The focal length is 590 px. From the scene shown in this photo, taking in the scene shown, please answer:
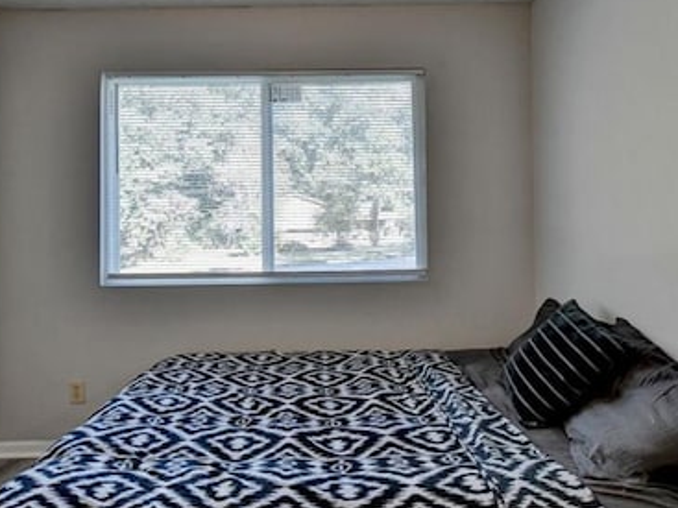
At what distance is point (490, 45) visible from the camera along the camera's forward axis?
315 cm

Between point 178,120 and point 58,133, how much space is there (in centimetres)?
68

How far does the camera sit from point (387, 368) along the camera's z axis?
275 centimetres

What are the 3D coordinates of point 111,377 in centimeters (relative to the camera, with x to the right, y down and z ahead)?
(-123, 66, 321)

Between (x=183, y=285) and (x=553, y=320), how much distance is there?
1.84 metres

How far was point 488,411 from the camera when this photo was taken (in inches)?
84.3

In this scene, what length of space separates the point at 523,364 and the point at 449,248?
3.62 ft

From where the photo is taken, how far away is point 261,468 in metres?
1.74

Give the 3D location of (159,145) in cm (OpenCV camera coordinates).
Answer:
(-95, -58, 306)

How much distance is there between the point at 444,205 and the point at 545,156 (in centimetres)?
58

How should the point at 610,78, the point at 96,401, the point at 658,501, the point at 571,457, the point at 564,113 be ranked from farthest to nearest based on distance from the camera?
the point at 96,401 → the point at 564,113 → the point at 610,78 → the point at 571,457 → the point at 658,501

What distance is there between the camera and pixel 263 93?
305cm

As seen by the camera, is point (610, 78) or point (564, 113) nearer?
point (610, 78)

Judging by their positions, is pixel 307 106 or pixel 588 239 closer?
pixel 588 239

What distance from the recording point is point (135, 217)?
308 centimetres

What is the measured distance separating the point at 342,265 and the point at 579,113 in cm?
137

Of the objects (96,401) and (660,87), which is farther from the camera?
(96,401)

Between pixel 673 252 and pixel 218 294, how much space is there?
7.10 feet

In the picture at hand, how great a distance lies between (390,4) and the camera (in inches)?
121

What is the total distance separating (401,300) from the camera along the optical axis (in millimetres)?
3232

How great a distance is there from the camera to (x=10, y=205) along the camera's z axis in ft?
10.3

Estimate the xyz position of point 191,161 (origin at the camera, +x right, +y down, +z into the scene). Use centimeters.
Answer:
(-79, -49, 307)

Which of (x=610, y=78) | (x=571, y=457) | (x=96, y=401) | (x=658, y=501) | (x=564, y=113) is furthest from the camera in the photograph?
(x=96, y=401)
